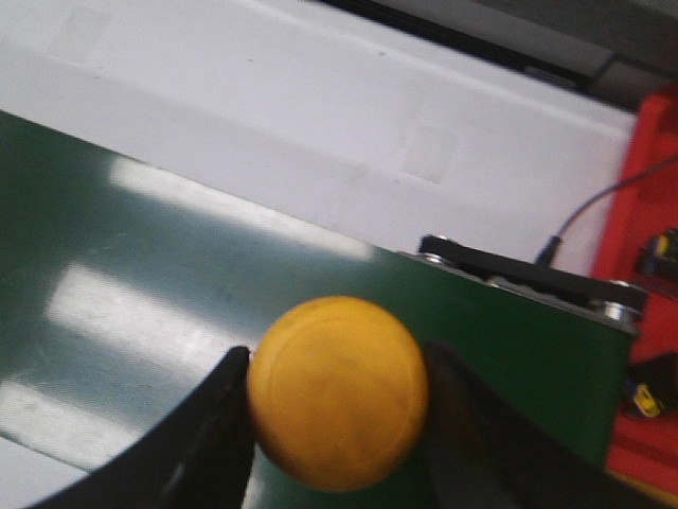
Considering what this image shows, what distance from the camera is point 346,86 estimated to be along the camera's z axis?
0.386m

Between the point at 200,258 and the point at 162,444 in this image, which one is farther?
the point at 200,258

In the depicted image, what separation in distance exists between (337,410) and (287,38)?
0.356 metres

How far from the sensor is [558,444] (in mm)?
75

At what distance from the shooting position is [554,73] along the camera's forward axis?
391mm

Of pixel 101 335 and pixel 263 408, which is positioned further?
pixel 101 335

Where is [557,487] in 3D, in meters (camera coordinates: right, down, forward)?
(0.027, 0.030, 0.064)

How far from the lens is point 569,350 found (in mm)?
258

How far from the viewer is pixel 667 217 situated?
1.162 feet

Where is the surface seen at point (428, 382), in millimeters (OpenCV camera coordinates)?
(19, 28, 104)

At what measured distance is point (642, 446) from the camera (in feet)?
0.984

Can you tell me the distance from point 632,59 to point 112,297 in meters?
0.354

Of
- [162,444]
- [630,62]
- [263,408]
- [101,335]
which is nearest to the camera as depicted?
[162,444]

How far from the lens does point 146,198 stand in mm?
279

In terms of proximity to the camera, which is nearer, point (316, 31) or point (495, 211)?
point (495, 211)

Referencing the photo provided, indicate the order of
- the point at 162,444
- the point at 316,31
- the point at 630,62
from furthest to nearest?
the point at 316,31, the point at 630,62, the point at 162,444

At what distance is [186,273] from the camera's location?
0.268 m

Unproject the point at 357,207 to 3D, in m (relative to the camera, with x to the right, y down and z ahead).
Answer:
(0.015, -0.024, 0.356)

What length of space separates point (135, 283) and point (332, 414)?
0.648 ft

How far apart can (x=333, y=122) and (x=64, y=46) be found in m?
0.210

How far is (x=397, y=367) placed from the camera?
0.100 metres

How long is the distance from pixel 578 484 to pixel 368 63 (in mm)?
367

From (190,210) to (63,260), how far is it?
6.8cm
